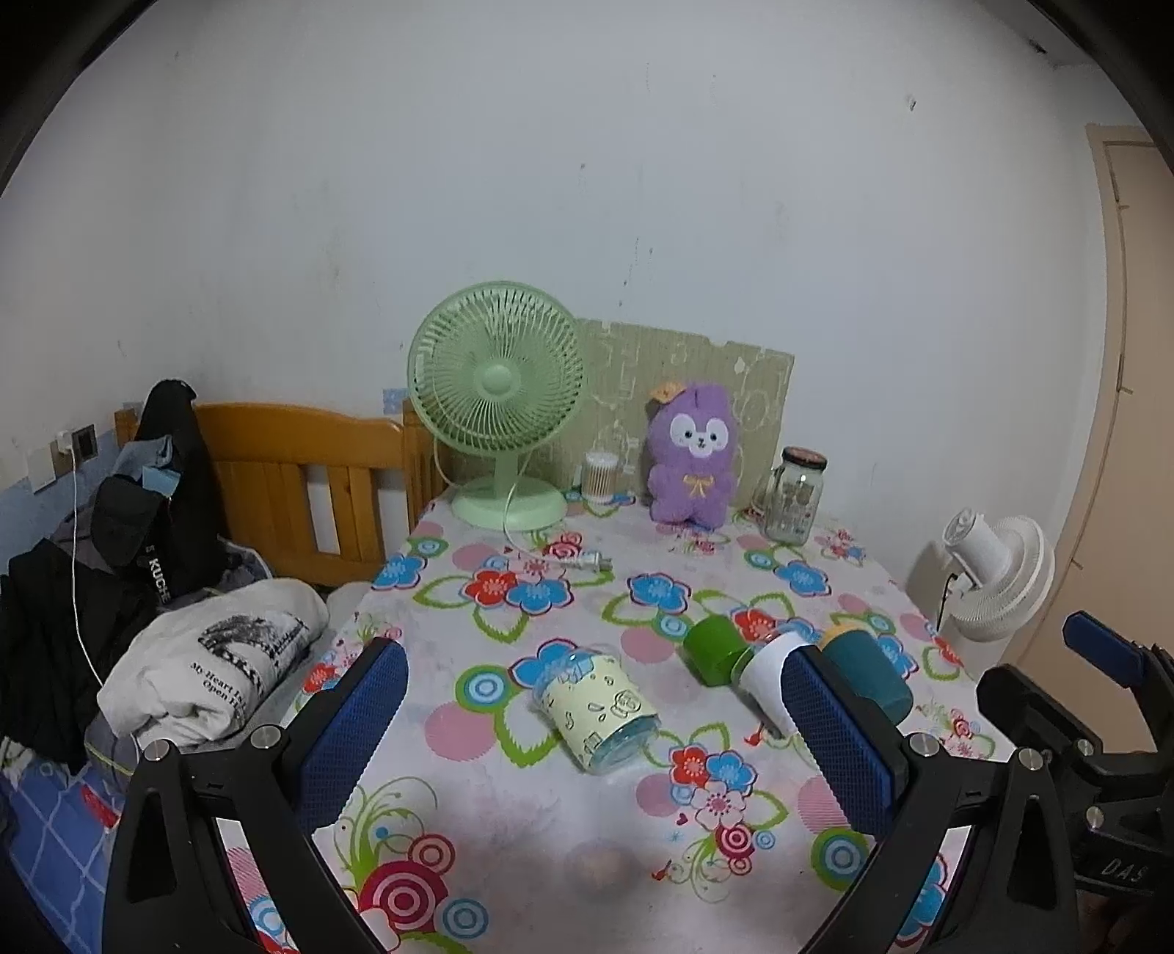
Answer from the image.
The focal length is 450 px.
Input: Relative to the purple plush toy @ (695, 428), how far left/right, up/down and forward/back is the green fan @ (495, 362), using the camera's directions?
Output: 0.263 meters left / 0.042 meters up / 0.180 meters back
Input: Is the purple plush toy too wide relative to a 0.06 meters gripper opening? Return a boolean.
Output: True
